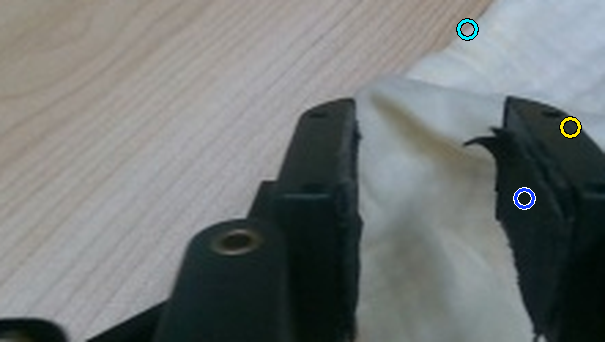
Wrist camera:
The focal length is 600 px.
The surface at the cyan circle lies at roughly 17.6 cm from the camera.
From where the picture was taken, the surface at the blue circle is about 8.9 cm away.
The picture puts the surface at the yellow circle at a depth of 9.0 cm.
